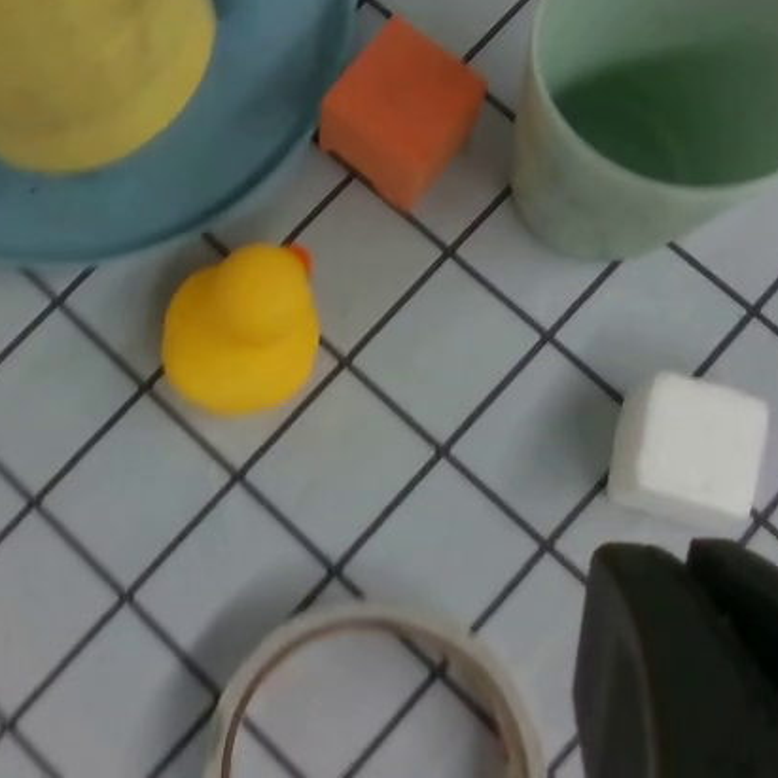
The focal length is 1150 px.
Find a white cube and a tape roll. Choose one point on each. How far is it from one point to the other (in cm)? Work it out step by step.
White cube: pixel (691, 436), depth ≈ 33.6 cm
Tape roll: pixel (434, 635), depth ≈ 34.0 cm
Offset in the image plane ≈ 9.4 cm
Depth offset = 34.0 - 33.6 = 0.4 cm
Distance = √(offset in the image plane² + depth offset²) = √(9.4² + 0.4²) = 9.4 cm
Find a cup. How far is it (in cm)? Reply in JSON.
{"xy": [682, 67], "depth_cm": 36.7}
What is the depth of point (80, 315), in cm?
39.3
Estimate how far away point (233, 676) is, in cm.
33.9
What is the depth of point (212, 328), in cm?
35.4
